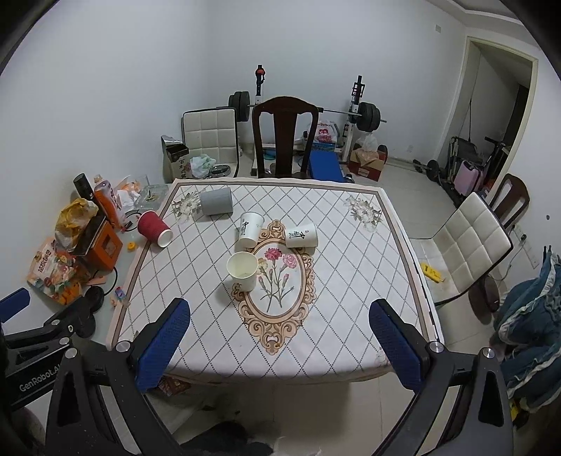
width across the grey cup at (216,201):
0.104 metres
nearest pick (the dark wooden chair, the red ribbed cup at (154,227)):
the red ribbed cup
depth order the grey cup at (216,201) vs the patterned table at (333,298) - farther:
the grey cup
